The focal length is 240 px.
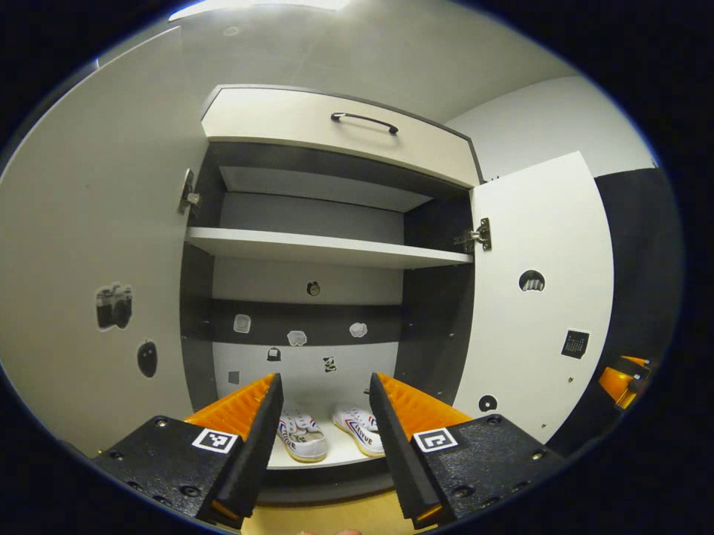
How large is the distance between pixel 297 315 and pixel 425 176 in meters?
0.422

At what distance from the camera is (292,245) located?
308 mm

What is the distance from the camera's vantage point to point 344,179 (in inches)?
16.18

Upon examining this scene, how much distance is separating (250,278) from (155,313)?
34.1 cm

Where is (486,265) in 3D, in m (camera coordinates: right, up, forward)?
(0.225, 0.004, 0.370)

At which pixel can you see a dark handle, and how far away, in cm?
[365,118], 30.5 cm

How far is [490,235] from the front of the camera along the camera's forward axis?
0.360 m

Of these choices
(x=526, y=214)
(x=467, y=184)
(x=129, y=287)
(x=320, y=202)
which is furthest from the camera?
(x=320, y=202)

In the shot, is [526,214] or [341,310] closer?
[526,214]

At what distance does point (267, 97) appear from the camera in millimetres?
264

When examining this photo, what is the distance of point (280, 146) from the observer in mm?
282

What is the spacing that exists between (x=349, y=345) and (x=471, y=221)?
0.427 meters

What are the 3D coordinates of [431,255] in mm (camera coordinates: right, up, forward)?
(122, 23, 373)

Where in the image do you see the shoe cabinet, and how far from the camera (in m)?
(326,249), 0.330 m

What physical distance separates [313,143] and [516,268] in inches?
14.30

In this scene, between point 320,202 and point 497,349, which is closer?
point 497,349

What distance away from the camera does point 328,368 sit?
1.773 feet

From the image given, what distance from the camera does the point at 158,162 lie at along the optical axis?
0.408 ft

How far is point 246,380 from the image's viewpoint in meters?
0.466
